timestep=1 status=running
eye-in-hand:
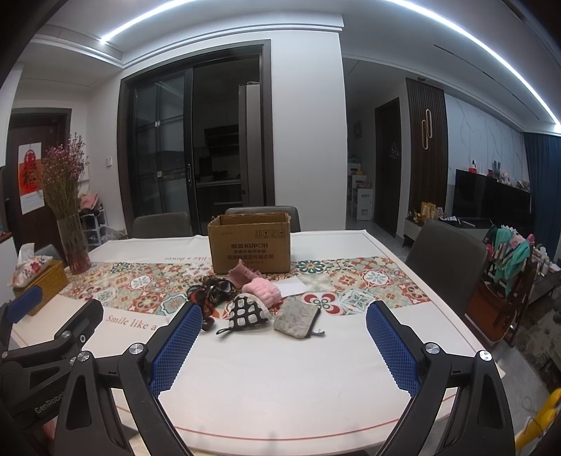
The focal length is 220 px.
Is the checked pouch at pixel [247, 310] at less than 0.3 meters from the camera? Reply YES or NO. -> NO.
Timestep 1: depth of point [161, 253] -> 0.79 meters.
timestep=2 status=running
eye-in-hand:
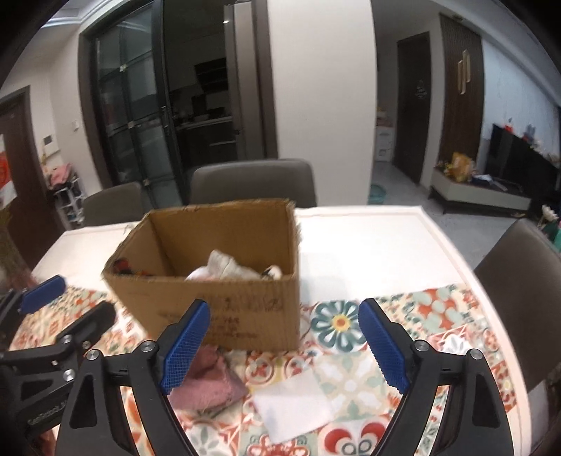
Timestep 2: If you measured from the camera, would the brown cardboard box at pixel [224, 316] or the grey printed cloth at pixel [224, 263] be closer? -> The brown cardboard box.
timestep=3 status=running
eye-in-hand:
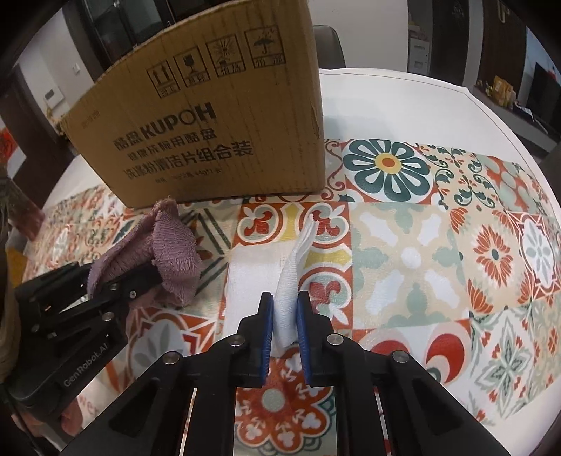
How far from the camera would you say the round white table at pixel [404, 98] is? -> 0.25 meters.
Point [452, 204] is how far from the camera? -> 0.15 meters.
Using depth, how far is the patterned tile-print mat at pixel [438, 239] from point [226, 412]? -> 0.17 meters.
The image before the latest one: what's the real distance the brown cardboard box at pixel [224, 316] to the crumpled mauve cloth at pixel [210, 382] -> 0.09 meters.
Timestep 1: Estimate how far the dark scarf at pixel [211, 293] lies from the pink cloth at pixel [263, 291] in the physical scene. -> 0.13 meters.
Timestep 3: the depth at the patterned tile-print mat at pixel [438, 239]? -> 0.14 meters.
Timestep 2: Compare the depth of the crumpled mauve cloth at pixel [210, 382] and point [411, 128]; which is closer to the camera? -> The crumpled mauve cloth at pixel [210, 382].
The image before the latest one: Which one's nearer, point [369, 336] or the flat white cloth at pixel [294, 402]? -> Point [369, 336].
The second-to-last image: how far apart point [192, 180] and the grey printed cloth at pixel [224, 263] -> 0.44 meters.
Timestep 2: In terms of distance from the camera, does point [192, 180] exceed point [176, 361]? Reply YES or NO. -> YES.
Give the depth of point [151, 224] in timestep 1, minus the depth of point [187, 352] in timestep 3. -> 0.86 meters.
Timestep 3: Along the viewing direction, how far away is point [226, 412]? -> 0.05 meters.
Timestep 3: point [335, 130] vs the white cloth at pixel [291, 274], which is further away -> Point [335, 130].
